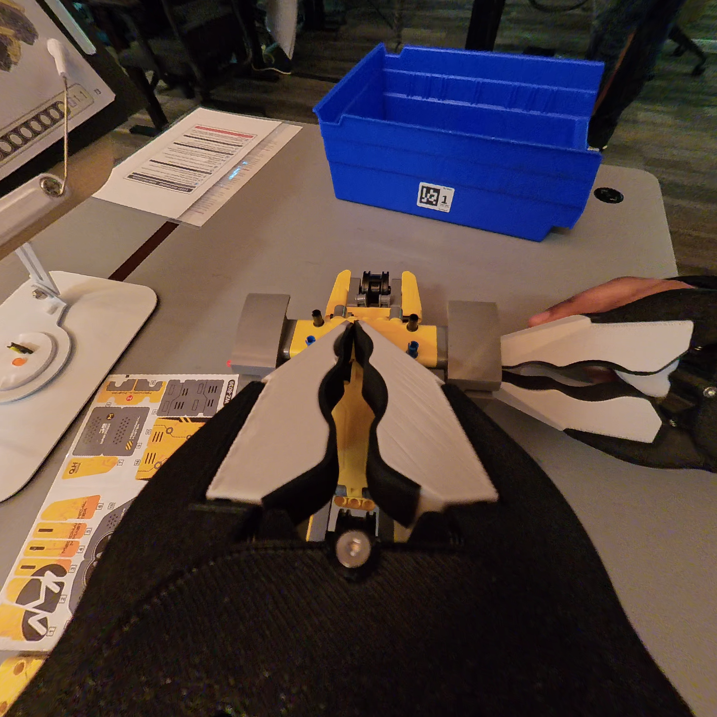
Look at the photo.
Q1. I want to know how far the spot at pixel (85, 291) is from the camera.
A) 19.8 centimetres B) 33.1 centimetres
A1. B

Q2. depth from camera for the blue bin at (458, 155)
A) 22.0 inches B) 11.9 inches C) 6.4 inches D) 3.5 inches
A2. B

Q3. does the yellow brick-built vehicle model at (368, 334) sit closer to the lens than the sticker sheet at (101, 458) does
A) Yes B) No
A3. A

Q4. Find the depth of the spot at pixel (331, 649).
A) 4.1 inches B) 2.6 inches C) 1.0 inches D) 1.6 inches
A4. D

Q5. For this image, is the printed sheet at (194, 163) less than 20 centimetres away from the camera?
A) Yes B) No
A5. B

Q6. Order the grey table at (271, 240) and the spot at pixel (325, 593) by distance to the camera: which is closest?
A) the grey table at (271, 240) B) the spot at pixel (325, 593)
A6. B

